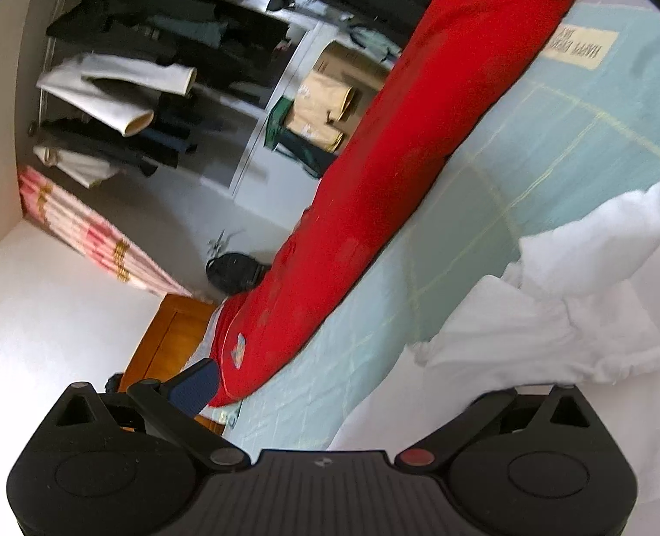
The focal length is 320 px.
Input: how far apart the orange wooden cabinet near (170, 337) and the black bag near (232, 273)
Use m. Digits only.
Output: 0.610
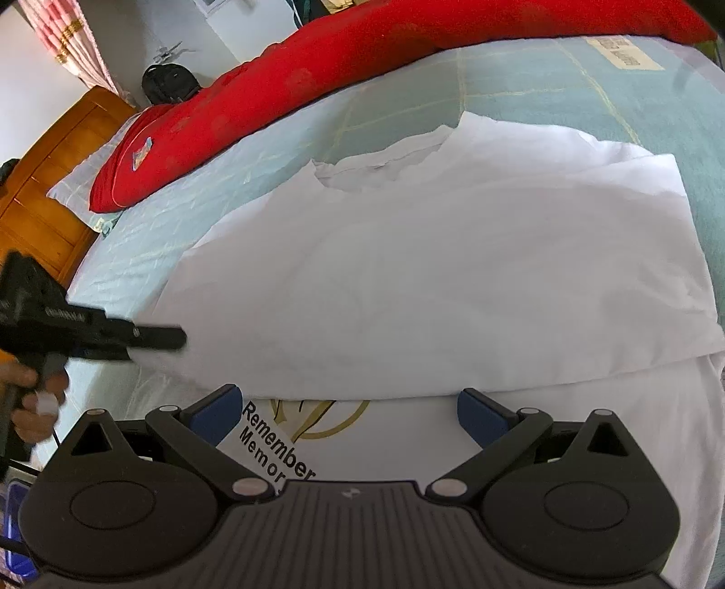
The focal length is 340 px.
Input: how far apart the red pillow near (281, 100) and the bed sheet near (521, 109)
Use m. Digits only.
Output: 0.431
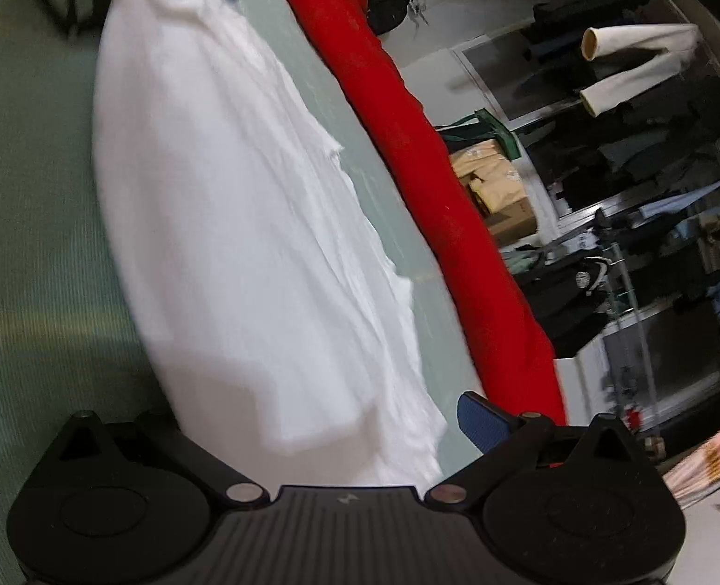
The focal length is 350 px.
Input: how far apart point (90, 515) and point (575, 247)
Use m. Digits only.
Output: 2.079
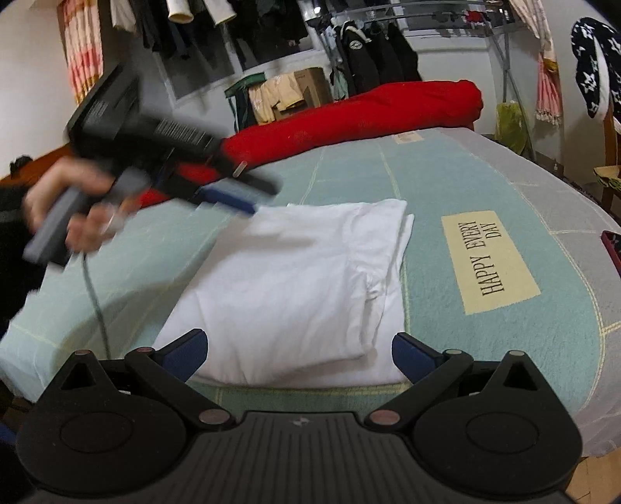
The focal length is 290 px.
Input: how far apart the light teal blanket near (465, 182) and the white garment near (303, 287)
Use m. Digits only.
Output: 0.321
